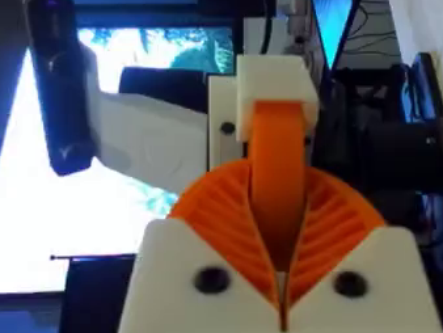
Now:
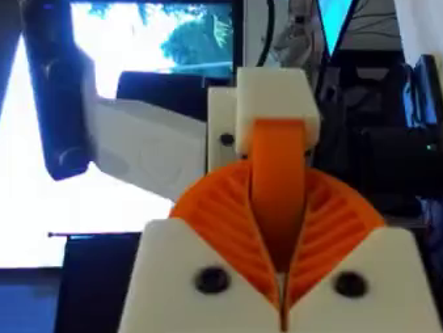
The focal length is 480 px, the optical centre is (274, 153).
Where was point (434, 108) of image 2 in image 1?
[432, 103]
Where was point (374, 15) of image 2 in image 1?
[372, 34]
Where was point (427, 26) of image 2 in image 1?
[423, 25]
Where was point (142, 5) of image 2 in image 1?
[144, 33]
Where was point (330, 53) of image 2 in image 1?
[329, 69]
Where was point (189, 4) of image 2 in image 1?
[190, 29]
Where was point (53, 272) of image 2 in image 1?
[55, 297]
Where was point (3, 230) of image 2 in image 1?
[5, 254]
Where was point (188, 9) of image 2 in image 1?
[189, 36]
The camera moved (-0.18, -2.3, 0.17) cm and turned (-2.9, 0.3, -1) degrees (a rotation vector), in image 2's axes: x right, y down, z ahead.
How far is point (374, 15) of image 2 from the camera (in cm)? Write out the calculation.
Match in image 1: (372, 34)
Lens distortion: small
Without the rotation = (372, 34) rotated by (2.9, -0.3, 1) degrees = (373, 10)
Disparity in y = 10 − 15 = -5 px, too small to triangulate
Depth by eye ≈ 276.9 cm
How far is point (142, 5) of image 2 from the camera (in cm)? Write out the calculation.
Match in image 1: (144, 33)
Lens distortion: small
Without the rotation = (144, 33) rotated by (2.9, -0.3, 1) degrees = (142, 4)
Disparity in y = 4 − 5 = -1 px, too small to triangulate
Depth by eye ≈ 324.8 cm
